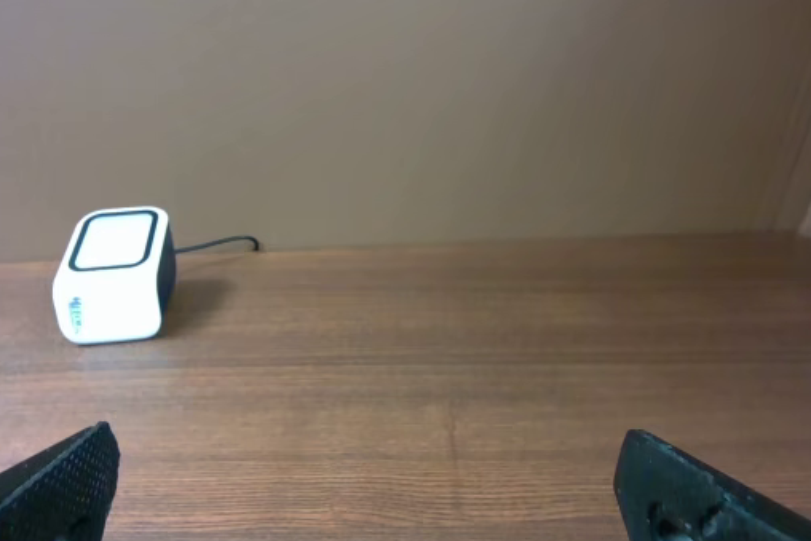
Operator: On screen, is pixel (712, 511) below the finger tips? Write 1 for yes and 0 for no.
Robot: 1
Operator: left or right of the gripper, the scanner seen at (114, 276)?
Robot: left
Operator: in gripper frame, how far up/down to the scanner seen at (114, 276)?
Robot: down 5.0 in
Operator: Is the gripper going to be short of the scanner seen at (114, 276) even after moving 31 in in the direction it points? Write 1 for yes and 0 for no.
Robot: 0
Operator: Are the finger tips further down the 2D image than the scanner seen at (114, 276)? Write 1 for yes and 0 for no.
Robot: 1
